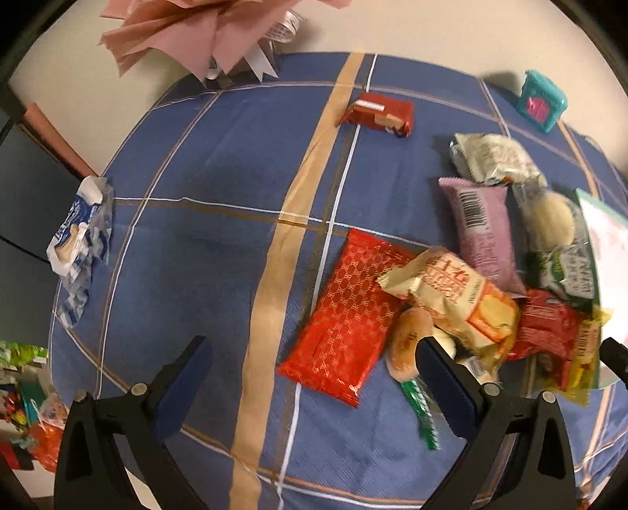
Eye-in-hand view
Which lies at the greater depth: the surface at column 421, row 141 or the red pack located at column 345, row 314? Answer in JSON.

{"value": "surface at column 421, row 141"}

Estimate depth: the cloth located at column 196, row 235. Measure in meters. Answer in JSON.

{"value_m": 0.209}

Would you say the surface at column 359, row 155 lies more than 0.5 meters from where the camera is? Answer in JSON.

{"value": false}

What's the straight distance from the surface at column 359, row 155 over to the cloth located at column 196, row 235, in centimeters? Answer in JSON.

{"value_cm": 17.5}

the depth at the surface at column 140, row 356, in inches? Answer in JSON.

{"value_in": 7.1}

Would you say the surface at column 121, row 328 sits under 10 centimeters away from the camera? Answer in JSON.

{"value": false}

